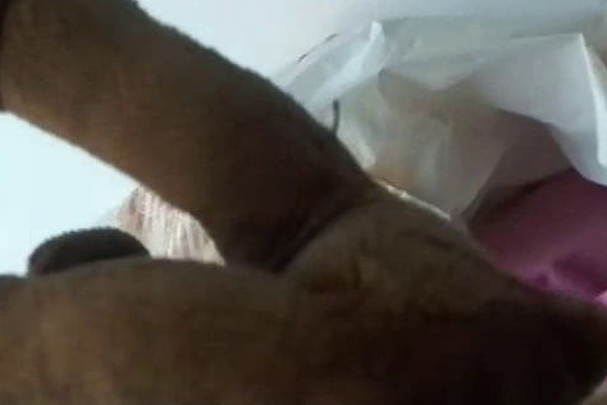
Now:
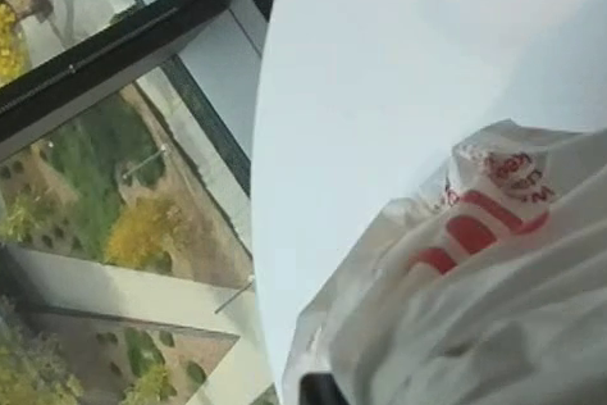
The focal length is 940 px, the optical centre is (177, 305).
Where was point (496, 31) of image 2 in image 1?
[227, 55]
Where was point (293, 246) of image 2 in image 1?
out of view
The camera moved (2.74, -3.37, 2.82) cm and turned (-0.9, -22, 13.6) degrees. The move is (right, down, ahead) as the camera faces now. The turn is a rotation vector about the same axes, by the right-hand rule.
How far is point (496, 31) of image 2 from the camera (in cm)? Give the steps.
In image 1: (227, 55)
Lens distortion: small
Corrected for the turn = (227, 55) rotated by (0.9, 22, -13.6) degrees = (542, -34)
Parallax in y = -34 - 31 = -65 px
Pixels from centre = -34 - 305 = -339 px
Depth = (focal length * move down - pixels from centre * move ahead) / parallax = (940 * (-3.37) - (-339) * 2.82) / (-65) = (-3167.8 - (-955.98)) / (-65) = -2211.82 / (-65) = 34.0 cm
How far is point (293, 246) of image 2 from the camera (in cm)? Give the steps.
In image 1: out of view, so can't triangulate
Depth: about 48.5 cm
